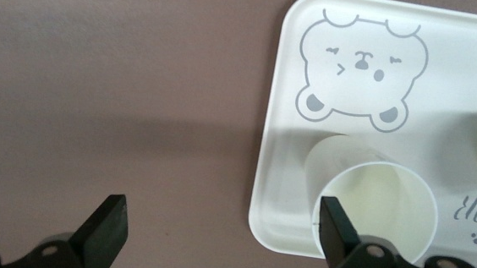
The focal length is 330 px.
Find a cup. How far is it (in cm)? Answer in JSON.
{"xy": [388, 204], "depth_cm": 25.5}
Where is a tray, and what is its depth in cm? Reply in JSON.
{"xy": [416, 75], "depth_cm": 27.0}
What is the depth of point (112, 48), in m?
0.27
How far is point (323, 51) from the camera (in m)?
0.27
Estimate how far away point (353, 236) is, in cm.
11.6
